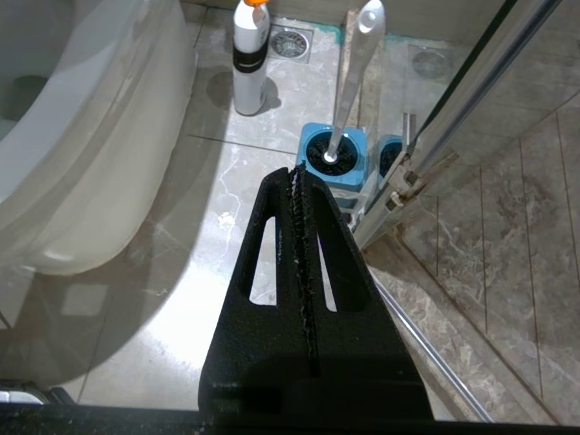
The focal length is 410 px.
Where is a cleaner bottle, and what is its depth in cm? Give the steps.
Position in the image: (249, 50)
Edges: (233, 49), (268, 50)
Apparent size = √((268 − 233)² + (50 − 49)²) = 35 px
Actual size ≈ 6.2 cm
Distance from the camera = focal length × actual size ÷ apparent size = 410 × 6.2 ÷ 35 = 72.6 cm
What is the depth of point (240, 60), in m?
0.711
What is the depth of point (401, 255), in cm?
70.0
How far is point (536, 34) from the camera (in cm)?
25.0
